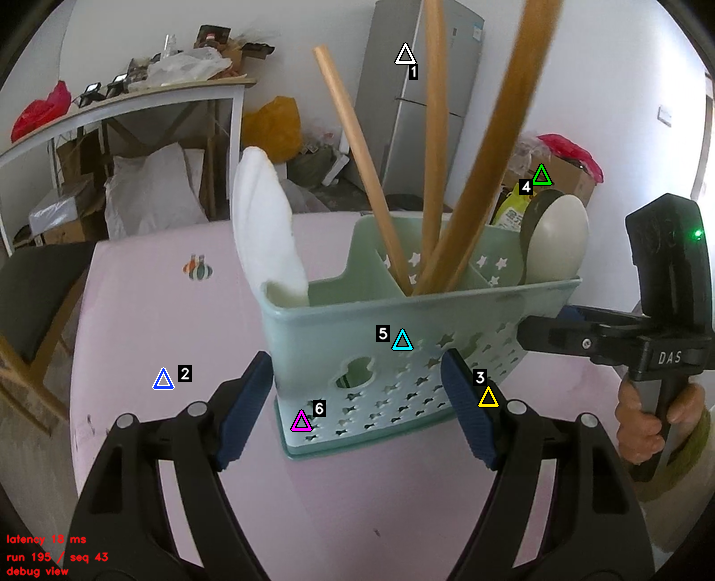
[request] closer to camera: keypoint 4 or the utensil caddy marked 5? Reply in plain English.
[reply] Looking at keypoint 4 and the utensil caddy marked 5, the camera sits closer to the utensil caddy marked 5.
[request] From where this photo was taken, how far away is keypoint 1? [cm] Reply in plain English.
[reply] The camera sees keypoint 1 at a depth of 121.4cm.
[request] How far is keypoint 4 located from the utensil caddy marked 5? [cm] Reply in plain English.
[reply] Straight-line distance, keypoint 4 to the utensil caddy marked 5: 143.0cm.
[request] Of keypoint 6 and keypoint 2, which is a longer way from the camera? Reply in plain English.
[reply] Comparing keypoint 2 and keypoint 6, the more distant object is keypoint 2.
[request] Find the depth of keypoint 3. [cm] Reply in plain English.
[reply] Seen from the camera, keypoint 3 lies at a depth of 8.1cm.
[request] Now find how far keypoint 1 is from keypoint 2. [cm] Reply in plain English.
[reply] Taking depth into account, keypoint 2 and keypoint 1 are 186.2cm apart.
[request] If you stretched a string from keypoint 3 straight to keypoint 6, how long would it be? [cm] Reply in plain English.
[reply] The estimated distance from keypoint 6 to keypoint 3 is 9.0cm.
